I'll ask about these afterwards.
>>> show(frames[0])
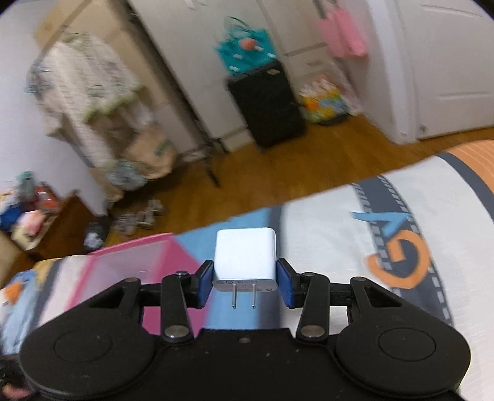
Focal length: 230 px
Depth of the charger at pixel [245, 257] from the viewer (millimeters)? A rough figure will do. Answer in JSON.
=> {"result_mm": 128}
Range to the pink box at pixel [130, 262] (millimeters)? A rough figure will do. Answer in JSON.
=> {"result_mm": 338}
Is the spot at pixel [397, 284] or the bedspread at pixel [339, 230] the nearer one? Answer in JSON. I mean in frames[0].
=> {"result": "spot at pixel [397, 284]"}
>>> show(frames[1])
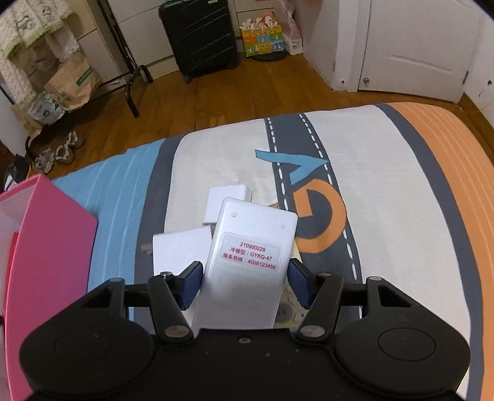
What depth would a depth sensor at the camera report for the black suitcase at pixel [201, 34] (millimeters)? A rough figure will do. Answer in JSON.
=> {"result_mm": 944}
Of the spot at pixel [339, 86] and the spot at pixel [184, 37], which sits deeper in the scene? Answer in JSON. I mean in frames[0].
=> {"result": "spot at pixel [339, 86]"}
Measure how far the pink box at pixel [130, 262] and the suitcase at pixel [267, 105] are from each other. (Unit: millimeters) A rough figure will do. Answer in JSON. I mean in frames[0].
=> {"result_mm": 1212}
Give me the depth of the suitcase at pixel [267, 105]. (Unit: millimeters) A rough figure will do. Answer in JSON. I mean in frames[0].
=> {"result_mm": 1256}
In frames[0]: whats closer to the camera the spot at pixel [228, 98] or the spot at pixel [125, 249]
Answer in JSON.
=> {"result": "spot at pixel [125, 249]"}
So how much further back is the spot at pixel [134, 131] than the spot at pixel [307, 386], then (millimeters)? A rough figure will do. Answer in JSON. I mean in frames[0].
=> {"result_mm": 1472}
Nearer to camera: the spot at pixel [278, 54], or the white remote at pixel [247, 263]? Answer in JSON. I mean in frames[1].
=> {"result": "white remote at pixel [247, 263]"}
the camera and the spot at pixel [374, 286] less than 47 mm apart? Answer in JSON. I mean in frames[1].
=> {"result": false}
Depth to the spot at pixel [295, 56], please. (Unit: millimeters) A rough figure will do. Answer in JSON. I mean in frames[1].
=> {"result_mm": 1208}
